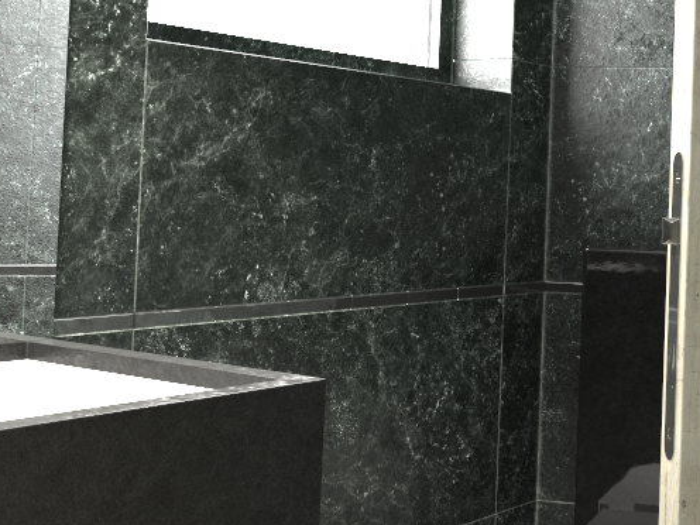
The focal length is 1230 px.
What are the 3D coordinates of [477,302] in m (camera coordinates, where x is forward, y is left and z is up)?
(2.93, -0.30, -0.10)

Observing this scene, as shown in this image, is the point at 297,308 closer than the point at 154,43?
No

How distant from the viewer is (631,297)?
2795mm

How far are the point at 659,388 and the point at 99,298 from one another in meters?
1.27

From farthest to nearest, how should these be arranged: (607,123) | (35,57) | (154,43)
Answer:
(607,123), (154,43), (35,57)

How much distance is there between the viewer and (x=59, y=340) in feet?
6.72

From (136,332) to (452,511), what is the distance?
101cm

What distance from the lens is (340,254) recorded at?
258 centimetres

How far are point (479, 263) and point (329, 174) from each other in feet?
1.78

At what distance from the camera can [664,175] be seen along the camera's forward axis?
299 cm

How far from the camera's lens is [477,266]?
9.58ft

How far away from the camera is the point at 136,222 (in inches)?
87.3

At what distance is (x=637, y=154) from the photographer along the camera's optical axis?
3.01m

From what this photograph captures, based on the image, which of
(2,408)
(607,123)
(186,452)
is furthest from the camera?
(607,123)

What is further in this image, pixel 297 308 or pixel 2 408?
pixel 297 308

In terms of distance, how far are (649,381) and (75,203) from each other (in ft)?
4.41

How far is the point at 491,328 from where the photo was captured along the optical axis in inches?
117

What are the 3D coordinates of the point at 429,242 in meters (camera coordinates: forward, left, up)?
(2.79, -0.18, 0.04)

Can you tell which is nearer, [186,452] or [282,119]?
[186,452]

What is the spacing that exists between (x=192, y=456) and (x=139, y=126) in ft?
2.74

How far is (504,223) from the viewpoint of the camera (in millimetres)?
2988

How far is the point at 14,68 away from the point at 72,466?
79 cm

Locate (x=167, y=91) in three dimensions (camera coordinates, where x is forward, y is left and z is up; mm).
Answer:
(2238, 310, 300)
